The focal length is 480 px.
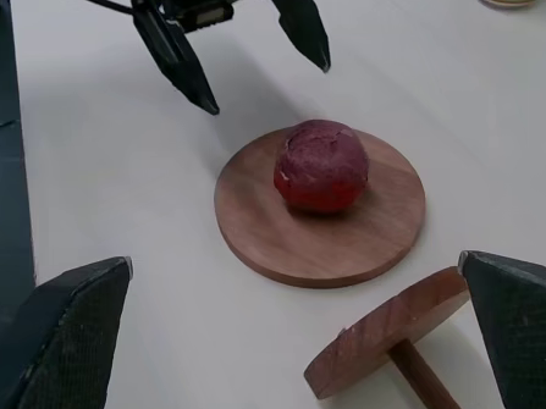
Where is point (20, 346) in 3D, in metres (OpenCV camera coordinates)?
(-0.033, 0.019, 0.061)

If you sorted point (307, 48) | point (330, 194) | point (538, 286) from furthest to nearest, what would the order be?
point (307, 48) → point (330, 194) → point (538, 286)

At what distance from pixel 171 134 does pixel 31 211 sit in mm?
122

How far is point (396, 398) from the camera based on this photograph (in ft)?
0.802

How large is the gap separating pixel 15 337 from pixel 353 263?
0.244 m

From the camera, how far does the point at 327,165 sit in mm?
282

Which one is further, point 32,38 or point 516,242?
point 32,38

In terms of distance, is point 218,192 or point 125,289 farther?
point 218,192

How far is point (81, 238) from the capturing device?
0.323m

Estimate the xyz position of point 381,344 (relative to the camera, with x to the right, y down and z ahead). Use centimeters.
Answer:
(4.3, 5.6, 19.1)

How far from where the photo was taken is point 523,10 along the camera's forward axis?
49.8cm

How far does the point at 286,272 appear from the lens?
11.32 inches

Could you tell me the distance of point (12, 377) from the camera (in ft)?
0.184

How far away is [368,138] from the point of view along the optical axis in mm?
362

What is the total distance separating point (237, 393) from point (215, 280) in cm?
7.3

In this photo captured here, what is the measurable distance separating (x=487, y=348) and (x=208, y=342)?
199 millimetres

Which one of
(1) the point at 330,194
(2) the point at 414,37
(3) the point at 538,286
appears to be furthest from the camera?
(2) the point at 414,37

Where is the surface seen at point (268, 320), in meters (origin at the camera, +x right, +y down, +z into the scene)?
(-0.002, 0.067, 0.278)

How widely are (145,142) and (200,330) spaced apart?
17.5 centimetres

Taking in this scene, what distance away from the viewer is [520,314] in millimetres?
81

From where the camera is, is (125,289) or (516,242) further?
(516,242)

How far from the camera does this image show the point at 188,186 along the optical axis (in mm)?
352

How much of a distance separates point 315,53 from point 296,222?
4.89 inches
